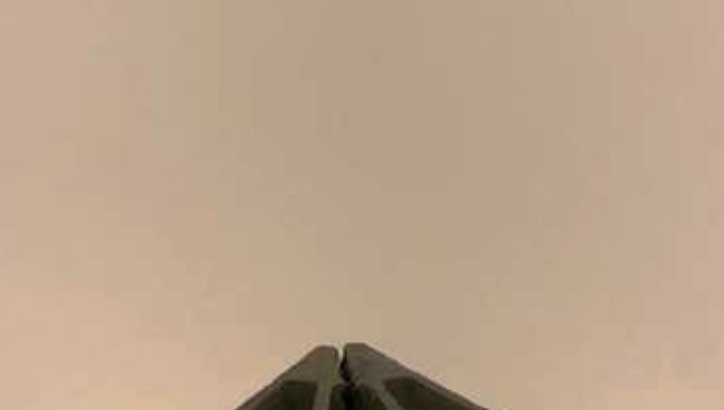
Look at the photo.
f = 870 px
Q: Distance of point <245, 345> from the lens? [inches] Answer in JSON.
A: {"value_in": 24.8}
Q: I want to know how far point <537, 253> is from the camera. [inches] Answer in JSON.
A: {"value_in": 24.0}
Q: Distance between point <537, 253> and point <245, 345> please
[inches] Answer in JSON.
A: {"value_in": 8.6}
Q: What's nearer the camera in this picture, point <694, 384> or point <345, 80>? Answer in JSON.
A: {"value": "point <345, 80>"}
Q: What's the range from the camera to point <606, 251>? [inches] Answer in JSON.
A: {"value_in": 24.1}
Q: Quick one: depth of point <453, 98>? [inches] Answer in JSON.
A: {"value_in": 22.4}
